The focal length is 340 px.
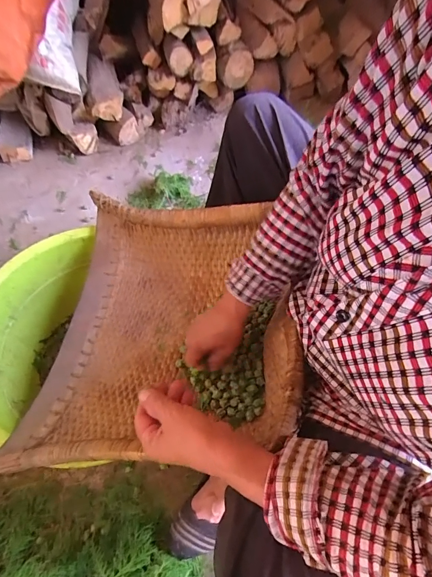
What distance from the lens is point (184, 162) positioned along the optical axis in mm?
1121

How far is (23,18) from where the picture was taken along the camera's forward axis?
93.5cm

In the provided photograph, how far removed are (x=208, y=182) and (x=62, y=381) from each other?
2.426 ft

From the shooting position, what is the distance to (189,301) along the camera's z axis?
619mm

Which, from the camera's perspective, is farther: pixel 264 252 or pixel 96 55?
pixel 96 55

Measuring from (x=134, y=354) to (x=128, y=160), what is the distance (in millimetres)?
768

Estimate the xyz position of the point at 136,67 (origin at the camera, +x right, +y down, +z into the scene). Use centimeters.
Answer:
(-24.5, -67.5, 116.9)

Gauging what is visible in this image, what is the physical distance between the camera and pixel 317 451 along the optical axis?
12.25 inches

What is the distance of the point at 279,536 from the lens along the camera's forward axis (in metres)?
0.27

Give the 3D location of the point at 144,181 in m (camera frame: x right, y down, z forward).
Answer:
(-0.214, -0.312, 1.086)

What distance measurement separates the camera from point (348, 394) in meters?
0.36

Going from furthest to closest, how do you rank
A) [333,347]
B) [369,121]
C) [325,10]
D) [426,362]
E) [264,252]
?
[325,10] → [264,252] → [333,347] → [369,121] → [426,362]

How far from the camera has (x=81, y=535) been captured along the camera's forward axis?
1.873 ft

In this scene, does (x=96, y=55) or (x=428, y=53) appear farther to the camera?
(x=96, y=55)

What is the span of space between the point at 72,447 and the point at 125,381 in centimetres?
14.4

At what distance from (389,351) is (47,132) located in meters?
1.25

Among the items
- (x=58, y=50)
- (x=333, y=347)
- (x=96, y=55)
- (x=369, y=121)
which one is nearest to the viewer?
(x=369, y=121)

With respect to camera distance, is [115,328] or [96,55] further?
[96,55]

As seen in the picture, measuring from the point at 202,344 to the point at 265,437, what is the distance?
5.75 inches

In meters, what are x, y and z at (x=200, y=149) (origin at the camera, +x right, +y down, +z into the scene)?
(-0.048, -0.432, 1.155)

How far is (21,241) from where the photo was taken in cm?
97.9

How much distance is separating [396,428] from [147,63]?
3.967ft

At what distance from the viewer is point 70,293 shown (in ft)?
2.52
